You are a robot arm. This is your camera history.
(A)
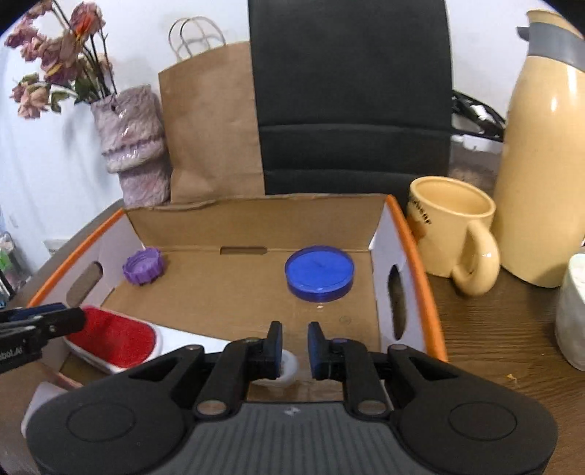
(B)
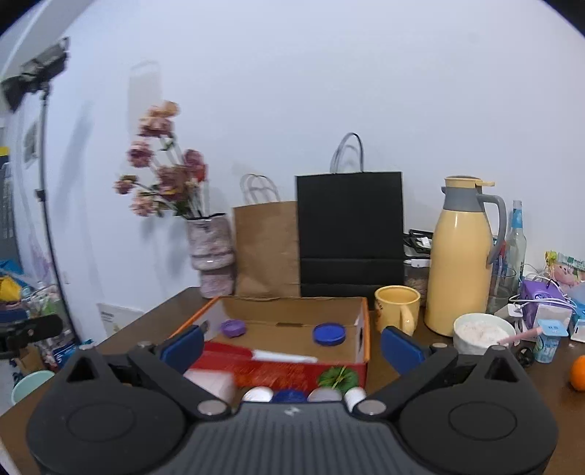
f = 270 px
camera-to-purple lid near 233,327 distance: 561 millimeters
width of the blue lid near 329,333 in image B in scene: 67 millimeters
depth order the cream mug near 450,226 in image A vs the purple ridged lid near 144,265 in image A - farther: The purple ridged lid
